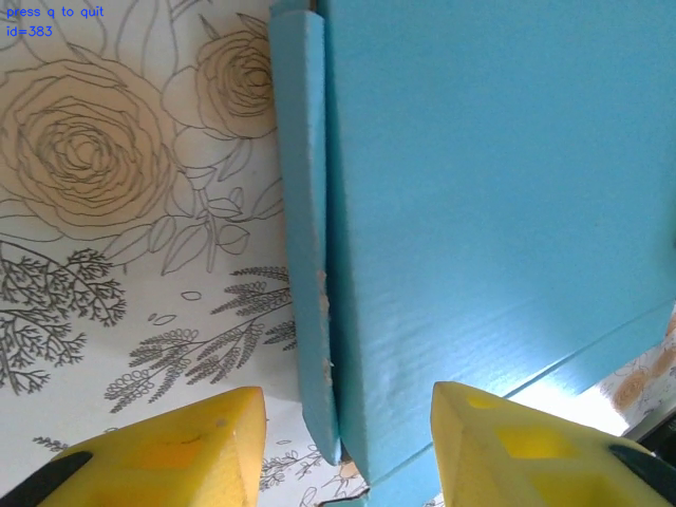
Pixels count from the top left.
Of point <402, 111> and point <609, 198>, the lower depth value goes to point <402, 111>.
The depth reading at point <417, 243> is 12 cm.
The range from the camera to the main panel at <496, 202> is 13 cm.
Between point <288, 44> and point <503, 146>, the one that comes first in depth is point <288, 44>.
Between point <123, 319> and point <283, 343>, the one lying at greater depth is point <283, 343>.
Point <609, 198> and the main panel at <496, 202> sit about 7 cm from each other.
